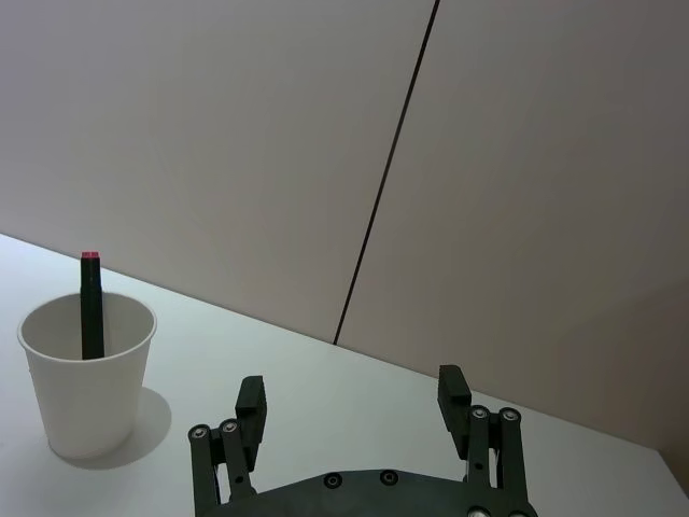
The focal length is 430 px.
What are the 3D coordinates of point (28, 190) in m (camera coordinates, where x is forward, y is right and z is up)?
(0.544, -0.406, 0.089)

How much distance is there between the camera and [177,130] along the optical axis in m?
0.466

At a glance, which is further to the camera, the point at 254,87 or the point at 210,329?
the point at 210,329

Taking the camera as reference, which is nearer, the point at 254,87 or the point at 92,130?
the point at 254,87

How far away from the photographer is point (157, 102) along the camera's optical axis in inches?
18.08

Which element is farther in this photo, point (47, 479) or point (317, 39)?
point (317, 39)

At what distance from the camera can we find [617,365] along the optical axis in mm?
448

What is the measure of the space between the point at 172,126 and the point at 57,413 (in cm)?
30.7

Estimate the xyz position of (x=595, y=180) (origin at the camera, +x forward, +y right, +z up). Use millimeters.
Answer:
(385, 232, 72)

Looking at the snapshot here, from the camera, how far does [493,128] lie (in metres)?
0.390

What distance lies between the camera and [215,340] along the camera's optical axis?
0.481 meters

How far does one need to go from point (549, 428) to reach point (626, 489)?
8.4 cm

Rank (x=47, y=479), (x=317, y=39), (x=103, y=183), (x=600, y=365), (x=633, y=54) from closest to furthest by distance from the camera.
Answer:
(x=47, y=479)
(x=633, y=54)
(x=317, y=39)
(x=600, y=365)
(x=103, y=183)

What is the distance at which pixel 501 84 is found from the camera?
0.375 meters

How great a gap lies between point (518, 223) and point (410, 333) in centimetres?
17.2

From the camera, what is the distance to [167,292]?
0.541 m

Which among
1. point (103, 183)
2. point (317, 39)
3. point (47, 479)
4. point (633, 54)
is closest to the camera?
point (47, 479)

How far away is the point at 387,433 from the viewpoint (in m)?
0.418

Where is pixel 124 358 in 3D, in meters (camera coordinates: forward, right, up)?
(0.284, -0.147, -0.067)

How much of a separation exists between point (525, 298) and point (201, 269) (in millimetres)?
378

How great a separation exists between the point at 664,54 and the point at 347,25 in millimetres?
264

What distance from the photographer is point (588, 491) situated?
41.3 cm

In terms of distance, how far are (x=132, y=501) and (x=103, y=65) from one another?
0.430 metres
